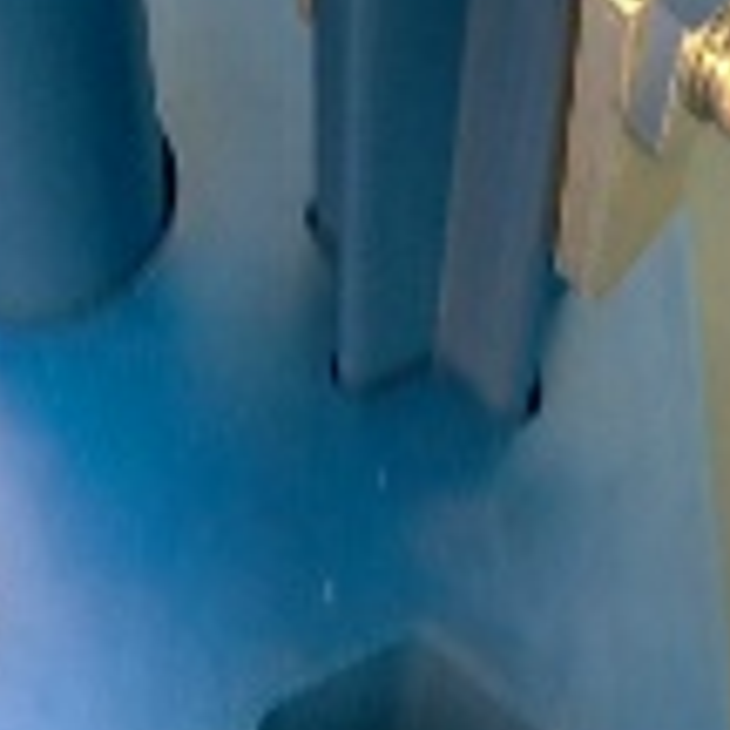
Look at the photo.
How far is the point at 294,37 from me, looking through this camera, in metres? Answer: 0.193 metres
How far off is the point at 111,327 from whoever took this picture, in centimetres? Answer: 15.8 centimetres
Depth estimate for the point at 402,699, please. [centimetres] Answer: 14.7 centimetres
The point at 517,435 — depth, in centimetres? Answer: 15.4 centimetres
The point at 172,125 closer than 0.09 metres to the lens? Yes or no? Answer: No
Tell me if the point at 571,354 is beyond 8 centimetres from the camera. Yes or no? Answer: Yes
